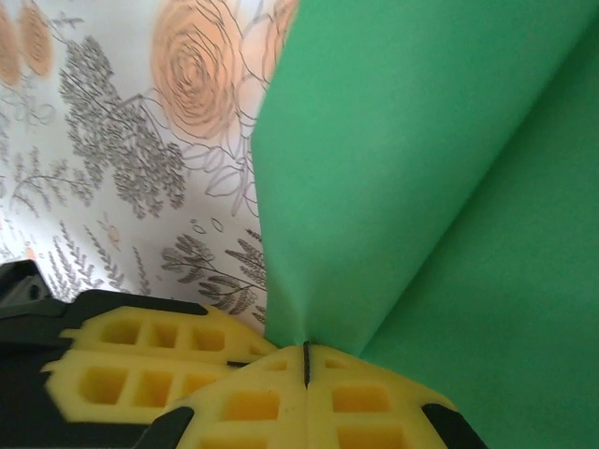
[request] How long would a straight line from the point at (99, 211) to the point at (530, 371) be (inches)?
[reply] That's roughly 6.7 inches.
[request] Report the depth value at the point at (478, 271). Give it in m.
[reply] It's roughly 0.070 metres from the lens.
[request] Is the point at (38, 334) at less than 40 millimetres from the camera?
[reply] No.
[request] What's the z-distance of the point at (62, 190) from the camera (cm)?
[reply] Estimated at 18.4 centimetres.
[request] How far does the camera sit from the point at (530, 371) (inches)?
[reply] Around 2.7 inches.
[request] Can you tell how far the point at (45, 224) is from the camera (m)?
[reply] Somewhere near 0.210 metres.
